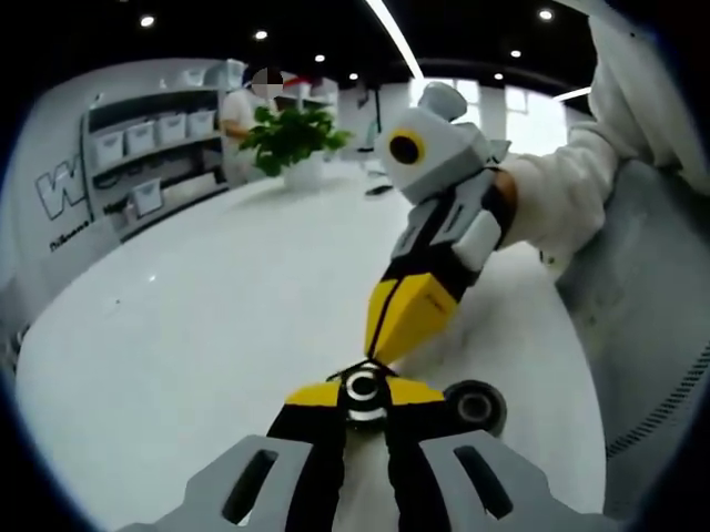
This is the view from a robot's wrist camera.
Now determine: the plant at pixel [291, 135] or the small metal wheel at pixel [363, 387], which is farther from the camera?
The plant

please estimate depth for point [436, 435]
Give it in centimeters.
Roughly 6.0 centimeters

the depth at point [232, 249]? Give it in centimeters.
Roughly 35.0 centimeters

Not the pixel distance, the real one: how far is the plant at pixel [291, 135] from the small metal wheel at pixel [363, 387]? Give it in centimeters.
Roughly 69.8 centimeters

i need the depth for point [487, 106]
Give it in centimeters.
Roughly 358.2 centimeters

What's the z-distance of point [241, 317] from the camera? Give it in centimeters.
Roughly 20.4 centimeters

